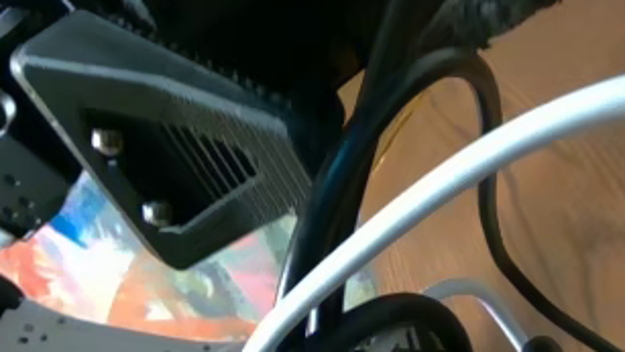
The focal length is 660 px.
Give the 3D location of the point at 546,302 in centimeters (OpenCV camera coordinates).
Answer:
(17.5, 9.5, 49.3)

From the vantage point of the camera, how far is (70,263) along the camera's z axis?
1.081m

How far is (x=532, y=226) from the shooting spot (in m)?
0.559

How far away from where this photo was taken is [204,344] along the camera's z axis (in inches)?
18.95

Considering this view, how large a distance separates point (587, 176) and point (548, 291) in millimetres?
97

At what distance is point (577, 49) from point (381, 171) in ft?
1.305

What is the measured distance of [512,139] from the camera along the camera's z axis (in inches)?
3.19

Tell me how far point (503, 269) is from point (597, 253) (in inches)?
3.70

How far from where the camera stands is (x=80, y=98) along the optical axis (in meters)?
0.138

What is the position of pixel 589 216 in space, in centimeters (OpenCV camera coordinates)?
(20.5, 3.1, 49.7)

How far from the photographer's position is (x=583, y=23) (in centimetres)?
64.6

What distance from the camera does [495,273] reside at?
57.4 cm

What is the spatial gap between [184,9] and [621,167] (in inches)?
16.29

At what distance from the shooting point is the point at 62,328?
1.515 feet

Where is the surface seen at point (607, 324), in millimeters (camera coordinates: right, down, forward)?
(190, 96, 425)

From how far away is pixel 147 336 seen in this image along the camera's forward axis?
47.5 centimetres
